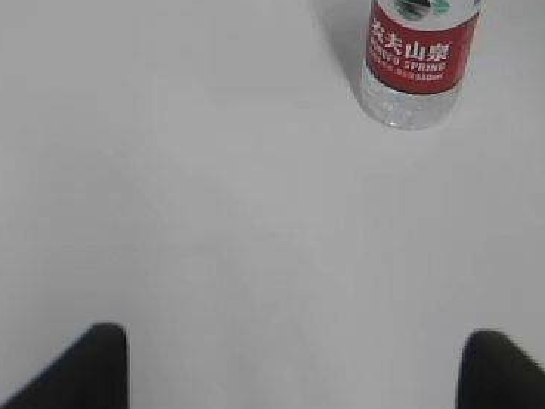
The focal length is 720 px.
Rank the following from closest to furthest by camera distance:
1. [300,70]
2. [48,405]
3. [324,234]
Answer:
[48,405] → [324,234] → [300,70]

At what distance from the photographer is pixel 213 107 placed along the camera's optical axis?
0.462 meters

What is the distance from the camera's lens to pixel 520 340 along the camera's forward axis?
1.193 feet

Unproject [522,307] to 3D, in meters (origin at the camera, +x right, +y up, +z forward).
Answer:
(0.128, -0.053, 0.374)

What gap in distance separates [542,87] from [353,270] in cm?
19.0

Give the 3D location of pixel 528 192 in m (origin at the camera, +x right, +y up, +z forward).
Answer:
(0.147, 0.007, 0.418)

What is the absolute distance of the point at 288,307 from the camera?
0.376 m

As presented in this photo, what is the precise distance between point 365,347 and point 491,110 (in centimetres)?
18.5

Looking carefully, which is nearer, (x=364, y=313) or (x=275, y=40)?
(x=364, y=313)

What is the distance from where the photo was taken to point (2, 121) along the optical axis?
1.497 feet

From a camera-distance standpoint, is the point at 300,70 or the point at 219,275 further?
the point at 300,70

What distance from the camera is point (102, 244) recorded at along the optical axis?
0.402m

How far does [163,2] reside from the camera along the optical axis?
0.524 m

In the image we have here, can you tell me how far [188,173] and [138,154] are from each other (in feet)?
0.115

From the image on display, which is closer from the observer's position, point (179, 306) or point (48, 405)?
point (48, 405)

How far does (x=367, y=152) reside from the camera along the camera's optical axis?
0.437 meters

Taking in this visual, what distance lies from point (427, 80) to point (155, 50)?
7.55 inches

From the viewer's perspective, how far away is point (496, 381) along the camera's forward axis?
102mm

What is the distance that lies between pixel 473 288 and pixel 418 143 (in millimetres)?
102

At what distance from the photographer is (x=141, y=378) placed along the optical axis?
14.00 inches

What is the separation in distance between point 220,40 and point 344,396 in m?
0.263

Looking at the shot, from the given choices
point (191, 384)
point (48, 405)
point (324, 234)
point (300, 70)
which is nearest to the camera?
point (48, 405)

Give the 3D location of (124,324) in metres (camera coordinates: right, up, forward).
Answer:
(-0.075, -0.060, 0.373)
